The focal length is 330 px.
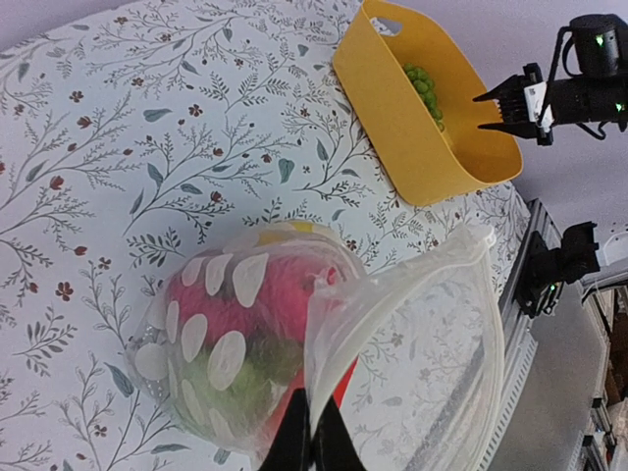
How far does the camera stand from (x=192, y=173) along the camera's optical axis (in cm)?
32.4

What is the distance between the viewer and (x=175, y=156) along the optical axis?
32.1cm

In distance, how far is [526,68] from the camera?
31.0 centimetres

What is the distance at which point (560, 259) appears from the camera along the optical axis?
474 millimetres

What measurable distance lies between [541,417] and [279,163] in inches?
24.56

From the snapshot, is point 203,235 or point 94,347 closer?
point 94,347

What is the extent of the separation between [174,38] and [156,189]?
8.90 inches

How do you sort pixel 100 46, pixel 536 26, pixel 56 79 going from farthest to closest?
pixel 536 26 → pixel 100 46 → pixel 56 79

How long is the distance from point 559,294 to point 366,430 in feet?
1.796

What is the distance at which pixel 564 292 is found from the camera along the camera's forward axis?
606 mm

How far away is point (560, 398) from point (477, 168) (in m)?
0.505

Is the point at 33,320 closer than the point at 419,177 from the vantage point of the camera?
Yes

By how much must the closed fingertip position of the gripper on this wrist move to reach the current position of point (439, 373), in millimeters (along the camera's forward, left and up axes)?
(287, -164, -130)

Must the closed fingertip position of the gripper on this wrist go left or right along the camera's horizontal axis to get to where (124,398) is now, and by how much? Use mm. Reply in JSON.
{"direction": "left", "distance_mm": 158}

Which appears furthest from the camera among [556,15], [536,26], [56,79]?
[536,26]

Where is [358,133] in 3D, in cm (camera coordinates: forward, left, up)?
(44.8, -6.6, 13.5)

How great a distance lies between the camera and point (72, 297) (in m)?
0.236

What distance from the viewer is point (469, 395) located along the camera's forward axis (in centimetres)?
39.1

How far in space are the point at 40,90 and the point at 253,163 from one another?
0.888ft

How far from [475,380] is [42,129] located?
2.034 feet

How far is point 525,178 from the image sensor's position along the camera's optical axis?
2.198 ft

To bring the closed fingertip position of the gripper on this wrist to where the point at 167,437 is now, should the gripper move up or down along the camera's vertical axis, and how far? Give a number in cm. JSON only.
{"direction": "down", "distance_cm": 12.6}

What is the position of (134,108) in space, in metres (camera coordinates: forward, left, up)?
(0.316, 0.193, 0.135)

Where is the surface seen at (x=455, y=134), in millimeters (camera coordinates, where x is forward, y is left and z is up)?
(522, -249, 165)

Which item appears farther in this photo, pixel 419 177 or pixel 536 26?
pixel 536 26

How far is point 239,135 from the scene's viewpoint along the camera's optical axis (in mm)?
364

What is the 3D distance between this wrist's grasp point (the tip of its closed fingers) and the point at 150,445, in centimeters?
23.0
